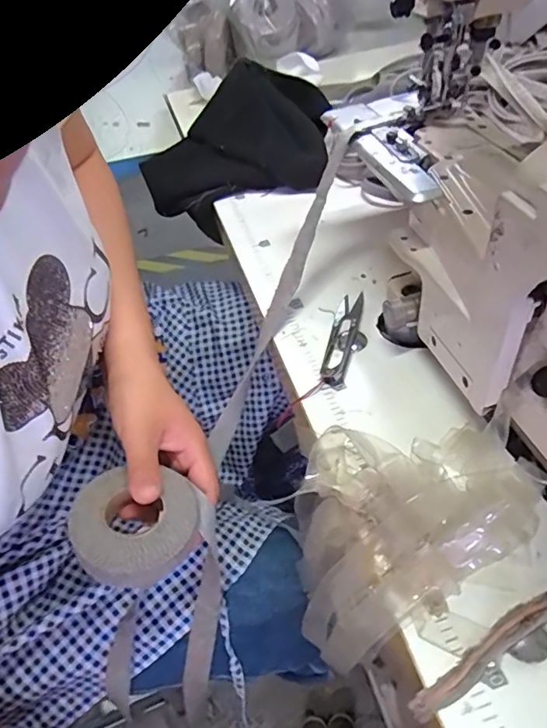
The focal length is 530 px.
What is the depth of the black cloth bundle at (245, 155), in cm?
62.3
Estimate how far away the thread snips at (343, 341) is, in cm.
42.3
